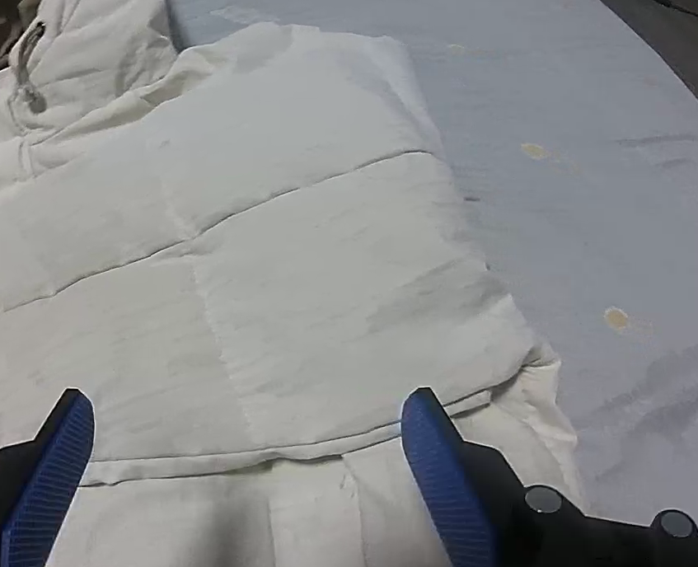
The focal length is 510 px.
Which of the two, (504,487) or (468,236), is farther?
(468,236)

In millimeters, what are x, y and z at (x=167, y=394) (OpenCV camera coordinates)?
(-71, 45, 189)

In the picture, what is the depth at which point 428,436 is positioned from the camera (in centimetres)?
10.7

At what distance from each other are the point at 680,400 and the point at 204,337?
0.22 meters

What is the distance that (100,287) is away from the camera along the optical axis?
0.744 feet

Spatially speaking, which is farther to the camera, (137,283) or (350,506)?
(137,283)

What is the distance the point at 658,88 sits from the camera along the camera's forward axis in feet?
0.99

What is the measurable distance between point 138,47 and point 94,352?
0.731 feet

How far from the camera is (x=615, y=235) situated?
0.808 feet

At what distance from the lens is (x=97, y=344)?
0.21m

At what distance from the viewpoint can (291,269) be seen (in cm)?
20.0

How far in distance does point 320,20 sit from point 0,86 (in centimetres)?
26.4

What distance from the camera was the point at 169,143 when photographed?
0.26m

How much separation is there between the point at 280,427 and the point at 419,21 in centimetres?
32.7

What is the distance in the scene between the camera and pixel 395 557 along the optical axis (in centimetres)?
15.0

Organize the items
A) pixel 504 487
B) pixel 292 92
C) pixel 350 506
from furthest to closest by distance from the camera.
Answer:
pixel 292 92 > pixel 350 506 > pixel 504 487

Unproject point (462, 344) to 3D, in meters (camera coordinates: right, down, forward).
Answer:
(0.043, 0.023, 0.185)
